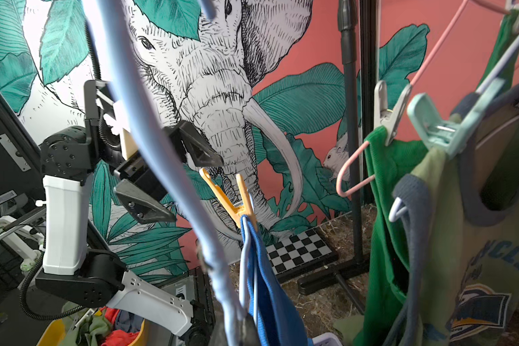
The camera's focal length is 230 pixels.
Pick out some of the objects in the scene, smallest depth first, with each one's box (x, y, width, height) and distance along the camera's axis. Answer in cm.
- light green clothespin: [407, 78, 98, 82]; 15.1 cm
- black and white checkerboard: [267, 229, 71, 53]; 76.8 cm

